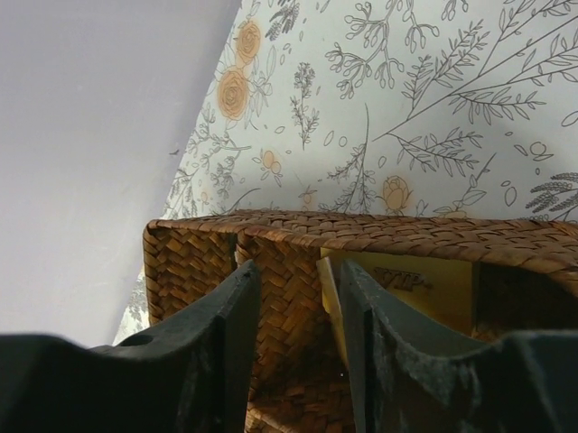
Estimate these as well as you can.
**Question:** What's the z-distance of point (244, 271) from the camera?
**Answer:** 128 mm

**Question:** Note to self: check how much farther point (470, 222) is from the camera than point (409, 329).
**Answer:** 102 mm

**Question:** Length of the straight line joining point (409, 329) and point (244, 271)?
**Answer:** 63 mm

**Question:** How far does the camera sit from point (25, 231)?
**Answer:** 339 mm

